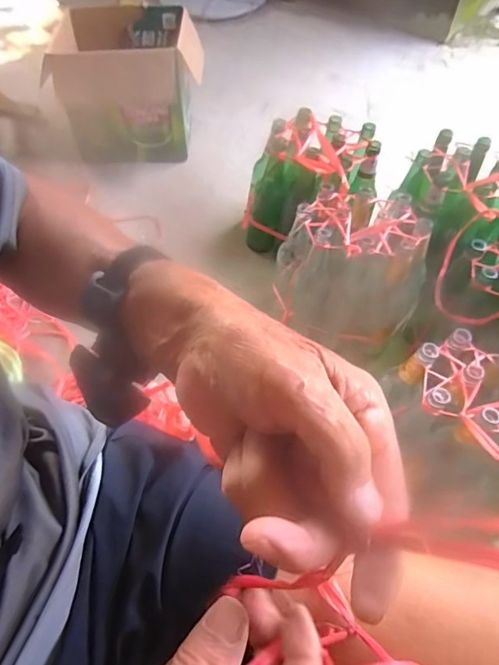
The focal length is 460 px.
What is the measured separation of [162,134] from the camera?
1.238 metres

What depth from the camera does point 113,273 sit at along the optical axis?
282mm

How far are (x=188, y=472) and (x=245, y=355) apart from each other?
7.82 inches

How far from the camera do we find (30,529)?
0.292 metres

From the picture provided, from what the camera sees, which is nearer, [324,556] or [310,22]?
[324,556]

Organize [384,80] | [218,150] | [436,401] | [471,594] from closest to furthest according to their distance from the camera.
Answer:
[471,594] < [436,401] < [218,150] < [384,80]

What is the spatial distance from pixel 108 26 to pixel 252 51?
59.9 cm

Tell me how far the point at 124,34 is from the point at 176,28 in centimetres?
15.0

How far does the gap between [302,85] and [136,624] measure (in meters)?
1.544

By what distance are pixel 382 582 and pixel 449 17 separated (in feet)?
6.496

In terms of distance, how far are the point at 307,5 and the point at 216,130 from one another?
2.712ft

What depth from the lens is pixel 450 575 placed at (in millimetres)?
267

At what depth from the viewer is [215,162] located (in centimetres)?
133.0

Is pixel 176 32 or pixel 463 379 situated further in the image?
pixel 176 32

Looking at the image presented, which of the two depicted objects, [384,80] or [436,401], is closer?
[436,401]

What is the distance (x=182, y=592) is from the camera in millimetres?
307

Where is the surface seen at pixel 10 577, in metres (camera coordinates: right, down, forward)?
(-0.151, 0.154, 0.272)

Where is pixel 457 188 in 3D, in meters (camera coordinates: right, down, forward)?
(0.376, -0.258, 0.890)

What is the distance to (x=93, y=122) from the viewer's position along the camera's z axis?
4.146 ft

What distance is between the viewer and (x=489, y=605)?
25.6 cm

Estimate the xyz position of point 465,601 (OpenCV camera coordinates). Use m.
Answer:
(0.122, 0.153, 0.257)

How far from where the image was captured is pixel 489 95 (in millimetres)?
1658

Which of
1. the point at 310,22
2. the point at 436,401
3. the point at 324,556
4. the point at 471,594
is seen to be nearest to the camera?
the point at 324,556
